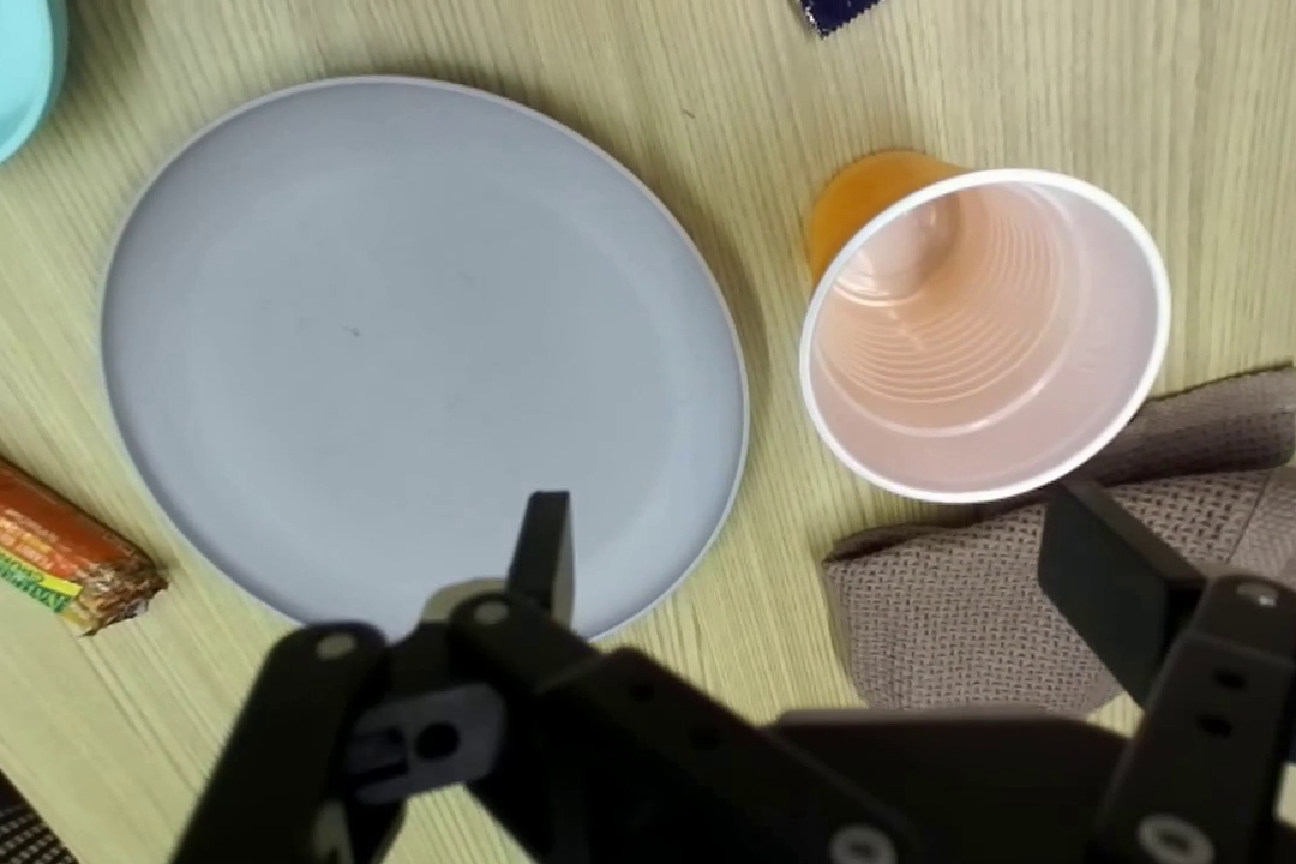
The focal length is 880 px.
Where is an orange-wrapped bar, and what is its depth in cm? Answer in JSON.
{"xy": [24, 528], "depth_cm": 39.1}
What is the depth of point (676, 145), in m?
0.322
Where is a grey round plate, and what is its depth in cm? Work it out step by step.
Pixel: (420, 349)
Edge pixels: (100, 349), (744, 364)
Apparent span = sqrt((744 - 100)**2 + (364 - 349)**2) = 644 px
True span ~ 26.6 cm
Distance = focal length * true span / apparent span = 880 * 26.6 / 644 = 36.3 cm
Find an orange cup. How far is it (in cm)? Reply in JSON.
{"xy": [876, 210], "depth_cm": 21.9}
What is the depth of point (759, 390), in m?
0.368
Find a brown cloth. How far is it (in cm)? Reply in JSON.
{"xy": [972, 599], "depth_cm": 38.2}
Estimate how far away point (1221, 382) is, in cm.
35.6
